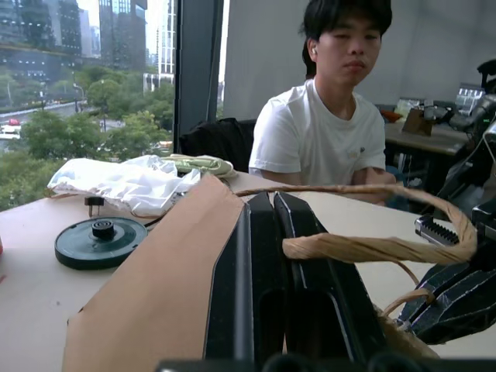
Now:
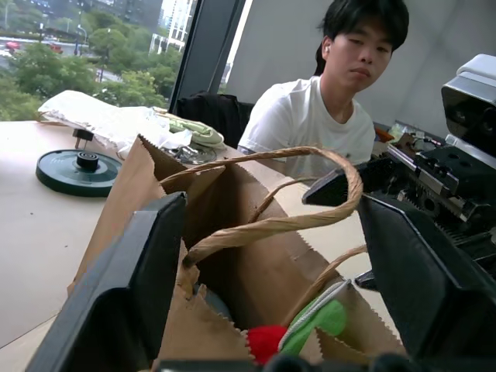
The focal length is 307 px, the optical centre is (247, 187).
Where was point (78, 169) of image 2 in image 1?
[96, 241]
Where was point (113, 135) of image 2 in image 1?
[123, 194]
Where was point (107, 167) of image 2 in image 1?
[124, 230]
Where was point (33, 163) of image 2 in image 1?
[51, 245]
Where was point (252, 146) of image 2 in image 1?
[263, 165]
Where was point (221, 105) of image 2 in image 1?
[222, 131]
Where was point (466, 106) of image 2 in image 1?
moved
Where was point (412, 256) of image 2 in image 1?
on the gripper
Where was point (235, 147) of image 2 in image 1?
[247, 171]
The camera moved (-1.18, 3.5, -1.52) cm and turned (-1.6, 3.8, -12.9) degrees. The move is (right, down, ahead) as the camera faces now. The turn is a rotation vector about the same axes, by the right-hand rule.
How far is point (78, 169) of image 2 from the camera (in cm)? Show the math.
Match in image 1: (96, 241)
Lens distortion: small
With the camera's turn undone = (96, 241) rotated by (1.6, -3.8, 12.9) degrees = (63, 196)
Disparity in y = 196 - 169 = 27 px
Pixels from centre = 196 - 187 = 9 px
Depth = (focal length · move down - pixels from centre · move ahead) / disparity = (307 · 3.5 - 9 · (-1.52)) / 27 = (1074.5 - (-13.68)) / 27 = 1088.18 / 27 = 40.3 cm
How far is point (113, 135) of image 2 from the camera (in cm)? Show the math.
Match in image 1: (123, 194)
Lens distortion: small
With the camera's turn undone = (123, 194) rotated by (1.6, -3.8, 12.9) degrees = (101, 155)
Disparity in y = 155 - 135 = 20 px
Pixels from centre = 155 - 187 = -32 px
Depth = (focal length · move down - pixels from centre · move ahead) / disparity = (307 · 3.5 - (-32) · (-1.52)) / 20 = (1074.5 - 48.64) / 20 = 1025.86 / 20 = 51.3 cm
